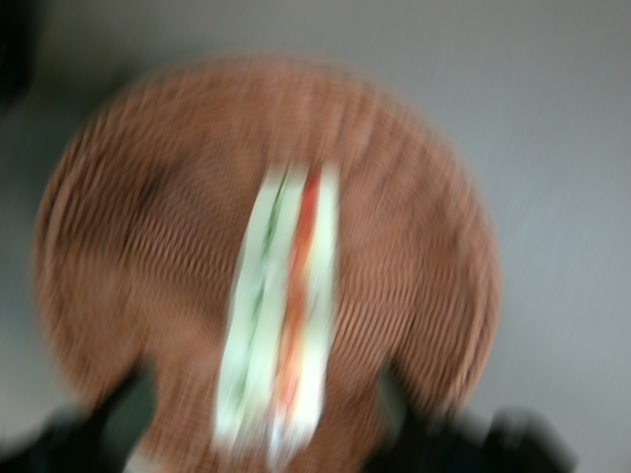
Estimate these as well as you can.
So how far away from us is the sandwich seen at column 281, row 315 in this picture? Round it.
19 cm
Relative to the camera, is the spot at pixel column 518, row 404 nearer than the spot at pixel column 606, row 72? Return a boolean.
false
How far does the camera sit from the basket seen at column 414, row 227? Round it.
26 cm
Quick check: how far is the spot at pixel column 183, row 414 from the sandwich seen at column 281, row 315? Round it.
16 cm
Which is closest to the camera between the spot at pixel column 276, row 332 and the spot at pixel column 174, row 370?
the spot at pixel column 276, row 332
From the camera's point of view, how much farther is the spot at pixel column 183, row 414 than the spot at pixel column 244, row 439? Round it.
12 cm
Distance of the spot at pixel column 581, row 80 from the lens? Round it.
25 cm
